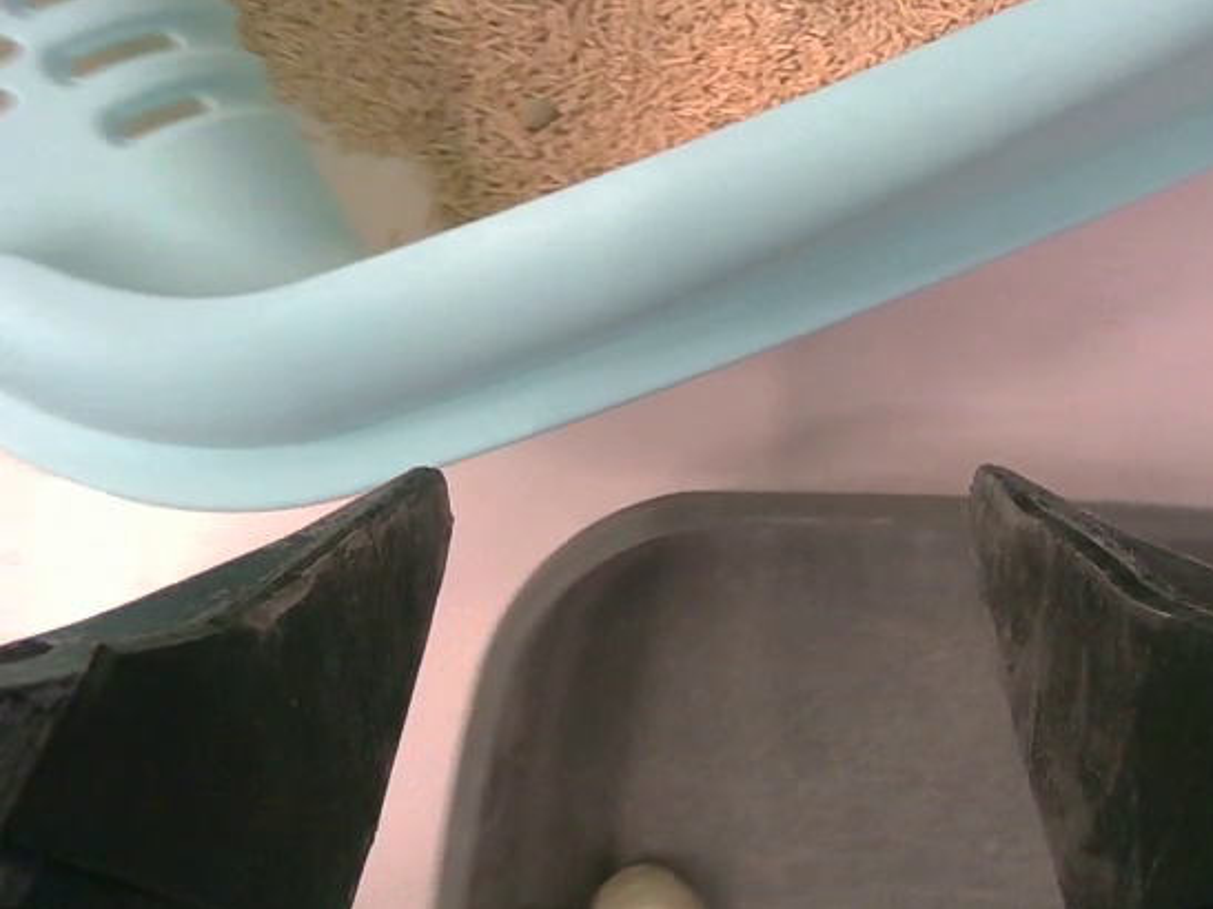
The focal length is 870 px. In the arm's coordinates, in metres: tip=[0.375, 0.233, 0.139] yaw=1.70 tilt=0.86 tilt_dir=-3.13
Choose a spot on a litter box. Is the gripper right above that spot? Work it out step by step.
Litter box: pixel (209, 353)
Where the gripper would land: (653, 426)
Gap right in the picture ≈ -0.083 m
Gap up in the picture ≈ 0.023 m
Picture right, in the arm's axes = (cos(yaw), sin(yaw)) = (cos(1.70), sin(1.70)) = (-0.129, 0.992)
Picture up, in the arm's axes = (-sin(yaw), cos(yaw)) = (-0.992, -0.129)
Move = gap right · picture right + gap up · picture up = -0.083 · (-0.129, 0.992) + 0.023 · (-0.992, -0.129) = (-0.012, -0.085) m
Goal = tip + move = (0.375, 0.233) + (-0.012, -0.085) = (0.363, 0.148) m
Length of the move = √((-0.012)² + (-0.085)²) = 0.086 m
Lined up (within 0.02 m)? 0.086 ≥ 0.02, so no
